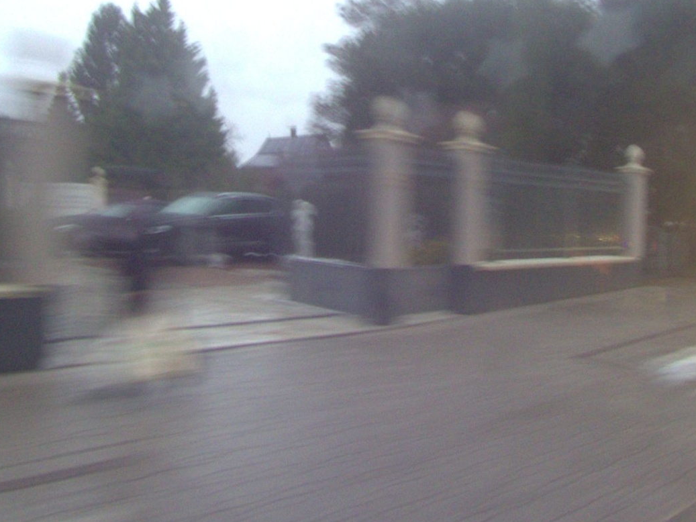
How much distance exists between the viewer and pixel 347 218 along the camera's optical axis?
8.71 meters

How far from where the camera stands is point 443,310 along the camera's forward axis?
379 inches

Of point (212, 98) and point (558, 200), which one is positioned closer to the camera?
point (558, 200)

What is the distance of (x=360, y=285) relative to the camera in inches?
337

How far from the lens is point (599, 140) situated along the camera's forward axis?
53.5 ft

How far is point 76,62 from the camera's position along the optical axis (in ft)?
18.2

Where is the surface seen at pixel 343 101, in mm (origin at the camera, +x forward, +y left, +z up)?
(21216, 156, 4930)

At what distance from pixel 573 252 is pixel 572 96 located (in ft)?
21.8

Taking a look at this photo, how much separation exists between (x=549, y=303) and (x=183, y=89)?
46.2 meters

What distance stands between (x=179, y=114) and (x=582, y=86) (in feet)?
127

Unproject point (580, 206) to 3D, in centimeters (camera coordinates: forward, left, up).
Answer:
(1383, -475, 108)

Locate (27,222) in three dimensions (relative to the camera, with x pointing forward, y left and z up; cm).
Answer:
(545, 268, 31)

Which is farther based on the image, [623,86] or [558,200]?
[623,86]

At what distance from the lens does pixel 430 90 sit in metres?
18.6

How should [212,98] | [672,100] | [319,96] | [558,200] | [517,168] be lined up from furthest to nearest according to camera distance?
1. [212,98]
2. [319,96]
3. [672,100]
4. [558,200]
5. [517,168]

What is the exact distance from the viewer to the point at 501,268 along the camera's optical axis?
33.0 ft

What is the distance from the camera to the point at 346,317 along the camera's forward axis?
28.6 feet

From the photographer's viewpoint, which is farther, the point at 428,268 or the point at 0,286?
the point at 428,268

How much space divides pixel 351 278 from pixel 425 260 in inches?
107

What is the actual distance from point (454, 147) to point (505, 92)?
3.61 metres

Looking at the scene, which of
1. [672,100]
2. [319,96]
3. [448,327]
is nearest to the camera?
[448,327]

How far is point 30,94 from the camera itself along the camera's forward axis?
536 cm

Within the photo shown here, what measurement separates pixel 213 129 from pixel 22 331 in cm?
4718
